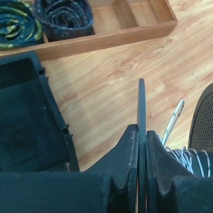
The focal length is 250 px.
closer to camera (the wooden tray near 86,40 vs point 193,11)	wooden tray near 86,40
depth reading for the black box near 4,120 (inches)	16.0
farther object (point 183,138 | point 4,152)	point 183,138
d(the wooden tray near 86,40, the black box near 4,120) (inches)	7.1
